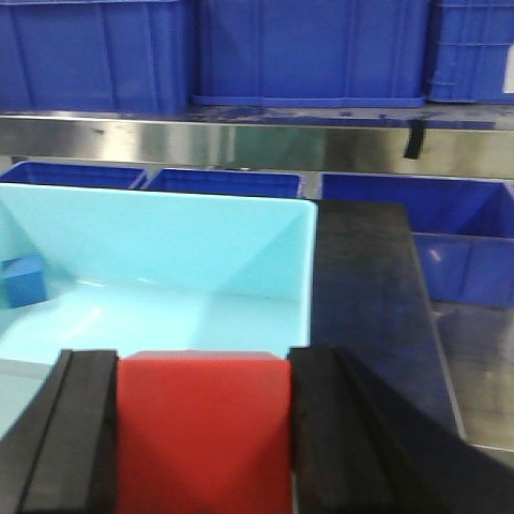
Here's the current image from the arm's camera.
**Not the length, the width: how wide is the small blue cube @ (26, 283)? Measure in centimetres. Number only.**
3.7

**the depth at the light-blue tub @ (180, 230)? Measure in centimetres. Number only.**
49.3

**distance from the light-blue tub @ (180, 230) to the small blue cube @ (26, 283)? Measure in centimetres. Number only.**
15.2

